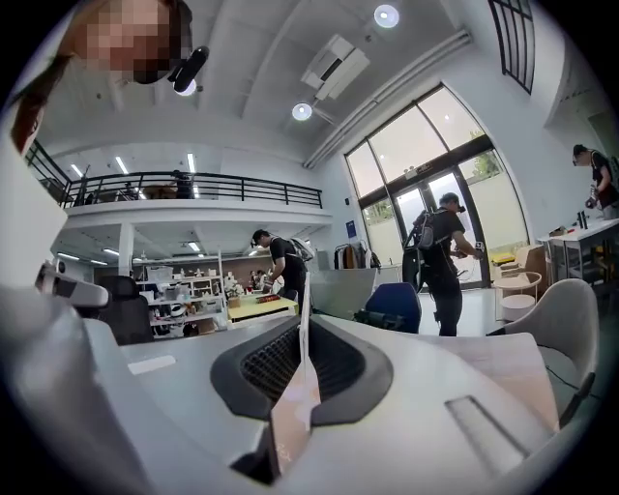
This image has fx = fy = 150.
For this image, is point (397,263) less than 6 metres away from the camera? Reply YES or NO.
YES
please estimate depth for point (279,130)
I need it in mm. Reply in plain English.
The estimated depth of point (279,130) from the camera is 4385 millimetres.
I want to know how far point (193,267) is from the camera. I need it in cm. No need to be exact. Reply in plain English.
The distance from the camera to point (193,267) is 524 centimetres.
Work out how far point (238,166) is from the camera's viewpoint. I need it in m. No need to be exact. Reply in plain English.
Measured from the camera, point (238,166) is 3.73 metres away.
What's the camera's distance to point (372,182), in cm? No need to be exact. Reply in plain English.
Point (372,182) sits 372 centimetres from the camera.
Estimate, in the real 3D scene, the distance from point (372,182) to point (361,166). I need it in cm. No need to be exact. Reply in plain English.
The segment joining point (372,182) and point (361,166) has a length of 72 centimetres.
